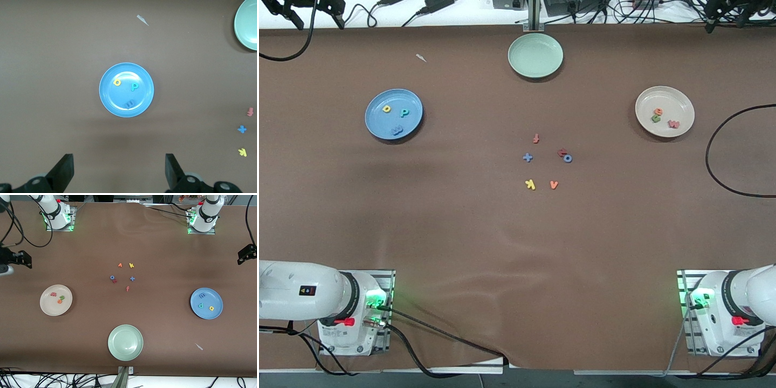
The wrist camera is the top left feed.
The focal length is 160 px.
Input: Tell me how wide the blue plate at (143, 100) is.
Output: Around 19.8 cm, I'd say.
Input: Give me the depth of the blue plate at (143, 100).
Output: Maybe 57.7 cm.
